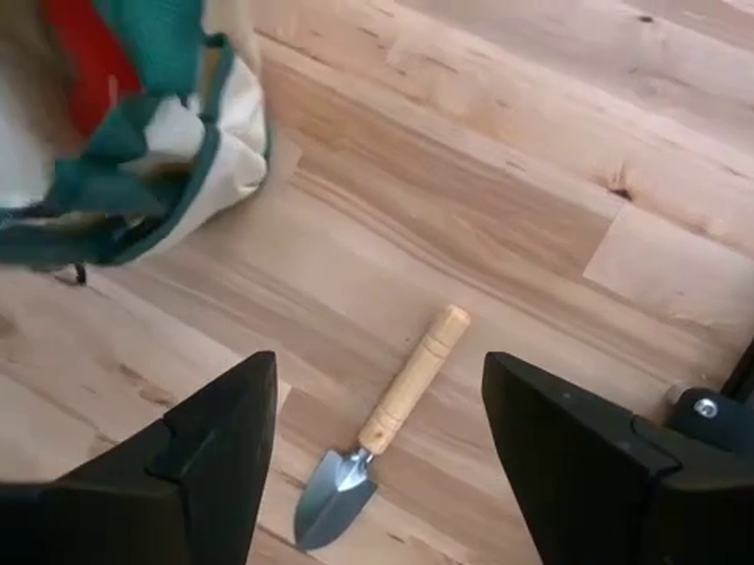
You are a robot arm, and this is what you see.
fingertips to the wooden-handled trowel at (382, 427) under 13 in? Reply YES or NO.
YES
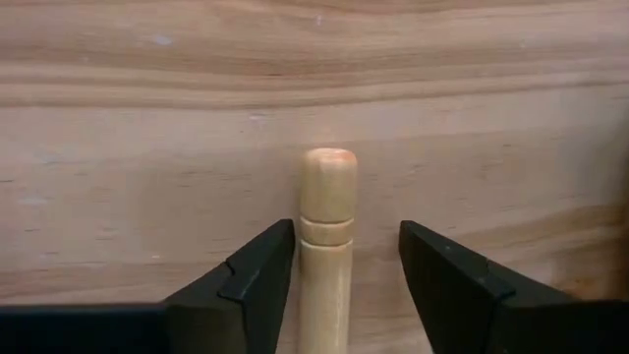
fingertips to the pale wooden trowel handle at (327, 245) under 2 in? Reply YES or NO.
YES
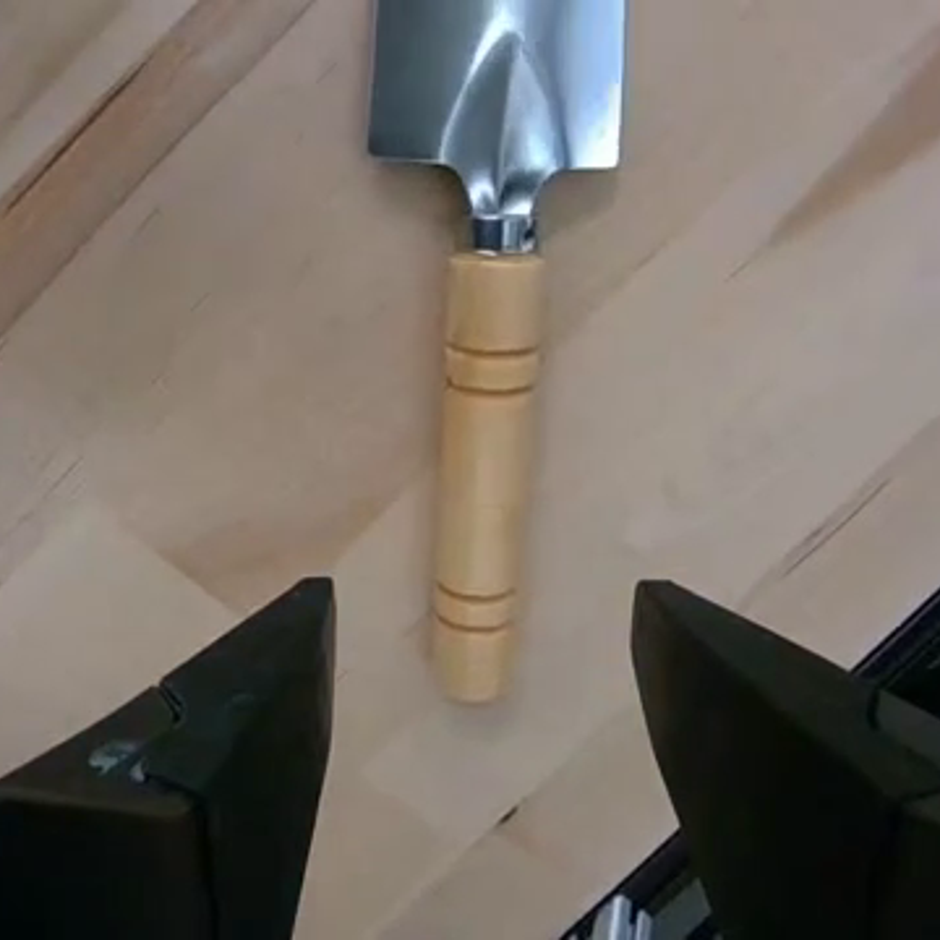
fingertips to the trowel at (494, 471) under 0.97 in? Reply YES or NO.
NO
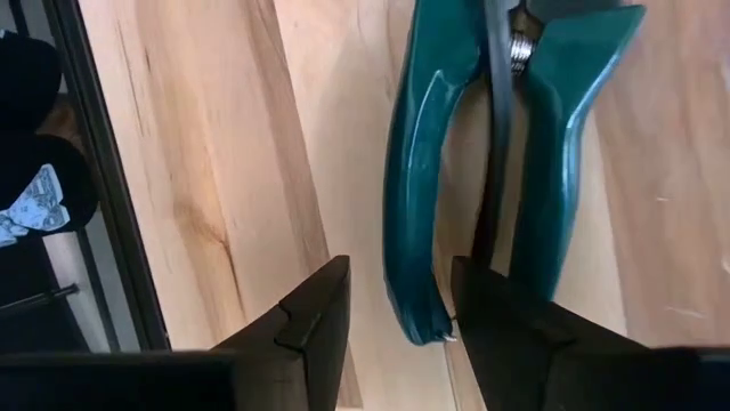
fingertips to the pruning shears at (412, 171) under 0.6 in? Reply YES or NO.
NO
